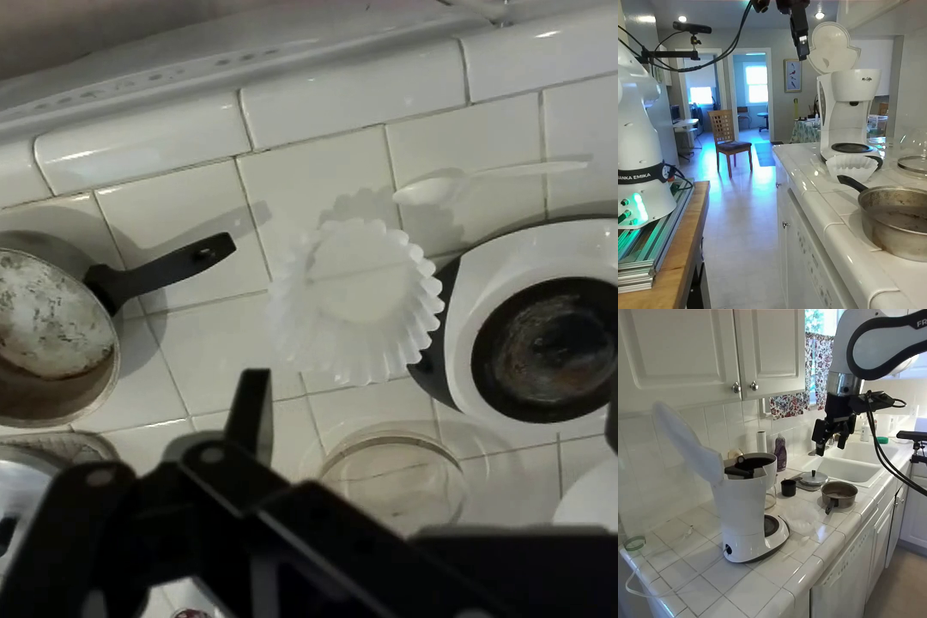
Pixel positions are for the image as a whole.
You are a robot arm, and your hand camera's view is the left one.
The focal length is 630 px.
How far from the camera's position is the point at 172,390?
1.868 feet

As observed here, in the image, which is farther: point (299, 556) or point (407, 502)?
point (407, 502)

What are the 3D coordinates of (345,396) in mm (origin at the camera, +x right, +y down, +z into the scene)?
(34, 79, 572)

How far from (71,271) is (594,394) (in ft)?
1.374

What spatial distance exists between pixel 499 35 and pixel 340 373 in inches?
10.52

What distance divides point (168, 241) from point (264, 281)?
0.268 ft

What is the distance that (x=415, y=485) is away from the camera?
623mm

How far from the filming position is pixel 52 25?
1.280m

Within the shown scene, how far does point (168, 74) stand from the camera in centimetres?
55.1

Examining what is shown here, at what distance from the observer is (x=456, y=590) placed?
0.074 metres

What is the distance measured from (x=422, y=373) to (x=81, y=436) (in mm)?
319

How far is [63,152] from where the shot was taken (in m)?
0.462

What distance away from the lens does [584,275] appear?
1.470 feet

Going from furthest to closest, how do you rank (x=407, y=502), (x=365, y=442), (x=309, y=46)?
1. (x=407, y=502)
2. (x=365, y=442)
3. (x=309, y=46)

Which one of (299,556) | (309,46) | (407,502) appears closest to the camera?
(299,556)

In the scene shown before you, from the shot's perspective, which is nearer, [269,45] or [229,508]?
[229,508]

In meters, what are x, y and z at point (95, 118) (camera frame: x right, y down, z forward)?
(-0.156, -0.140, 0.468)

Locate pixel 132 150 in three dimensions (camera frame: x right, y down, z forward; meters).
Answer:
(-0.127, -0.115, 0.460)

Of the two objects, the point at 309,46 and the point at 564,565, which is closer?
the point at 564,565

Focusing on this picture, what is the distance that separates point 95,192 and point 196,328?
0.135 meters

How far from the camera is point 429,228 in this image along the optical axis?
0.487 meters

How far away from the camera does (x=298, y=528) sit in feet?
0.291

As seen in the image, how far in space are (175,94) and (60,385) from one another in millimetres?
264
